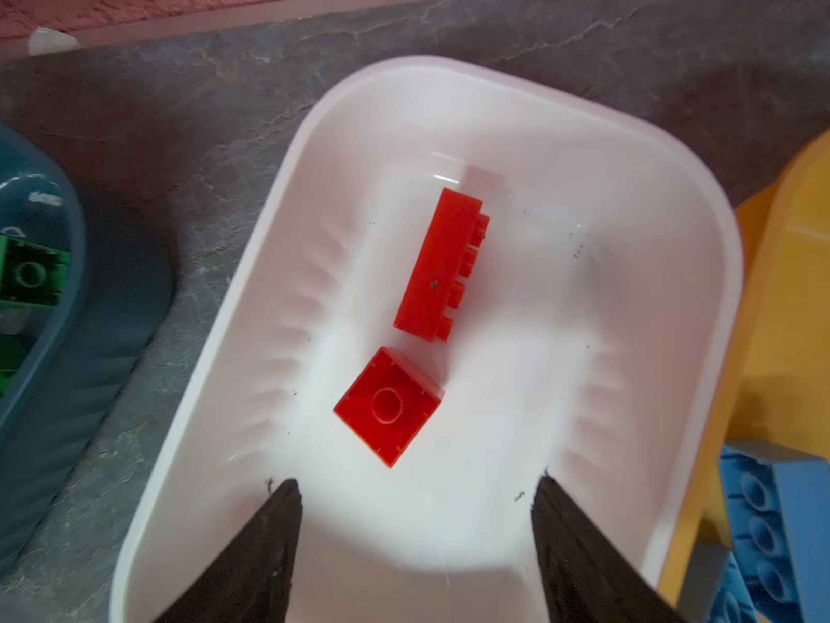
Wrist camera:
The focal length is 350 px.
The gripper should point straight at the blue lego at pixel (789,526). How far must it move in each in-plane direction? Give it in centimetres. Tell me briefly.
Translate 14.3 centimetres to the right and 4.2 centimetres down.
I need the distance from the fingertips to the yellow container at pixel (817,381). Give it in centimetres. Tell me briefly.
roughly 20.3 centimetres
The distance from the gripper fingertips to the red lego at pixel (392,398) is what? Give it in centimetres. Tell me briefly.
Close to 4.9 centimetres.
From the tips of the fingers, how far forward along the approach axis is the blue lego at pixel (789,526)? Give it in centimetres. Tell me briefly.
Still 1.9 centimetres.
